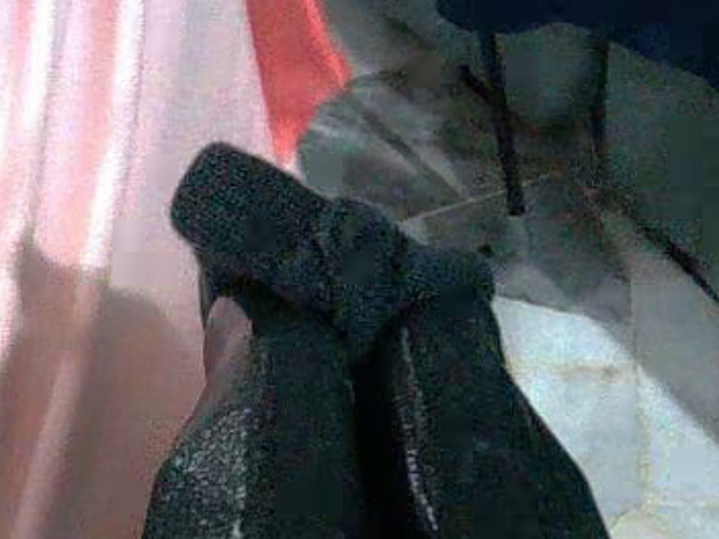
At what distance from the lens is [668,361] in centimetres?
91.5

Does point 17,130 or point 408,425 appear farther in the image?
point 17,130

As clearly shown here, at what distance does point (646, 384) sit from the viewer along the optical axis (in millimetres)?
901

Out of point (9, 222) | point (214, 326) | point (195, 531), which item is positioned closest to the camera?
point (195, 531)

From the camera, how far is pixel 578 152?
43.17 inches

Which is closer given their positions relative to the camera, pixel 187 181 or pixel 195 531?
pixel 195 531

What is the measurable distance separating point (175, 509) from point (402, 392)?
0.020 metres

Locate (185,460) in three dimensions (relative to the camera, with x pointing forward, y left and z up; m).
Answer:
(0.064, 0.014, -0.015)

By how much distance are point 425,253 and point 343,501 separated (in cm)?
3.1

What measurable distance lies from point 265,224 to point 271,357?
0.017m

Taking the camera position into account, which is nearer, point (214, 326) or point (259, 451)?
point (259, 451)

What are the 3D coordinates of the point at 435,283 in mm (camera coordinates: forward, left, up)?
(83, -7, -1)

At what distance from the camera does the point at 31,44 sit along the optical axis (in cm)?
16.0

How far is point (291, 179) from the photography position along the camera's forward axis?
85mm

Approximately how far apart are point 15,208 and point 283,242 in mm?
97

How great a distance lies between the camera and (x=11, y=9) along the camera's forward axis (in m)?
0.156

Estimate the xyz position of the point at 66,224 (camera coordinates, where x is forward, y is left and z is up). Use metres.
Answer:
(0.169, 0.061, 0.009)

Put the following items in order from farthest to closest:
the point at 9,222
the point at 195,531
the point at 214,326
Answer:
the point at 9,222 > the point at 214,326 > the point at 195,531

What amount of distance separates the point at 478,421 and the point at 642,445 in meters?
0.856

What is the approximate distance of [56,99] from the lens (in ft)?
0.551

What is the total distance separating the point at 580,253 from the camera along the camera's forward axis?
3.275ft

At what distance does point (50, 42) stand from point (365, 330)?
118 millimetres

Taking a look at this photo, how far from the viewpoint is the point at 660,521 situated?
0.820 m
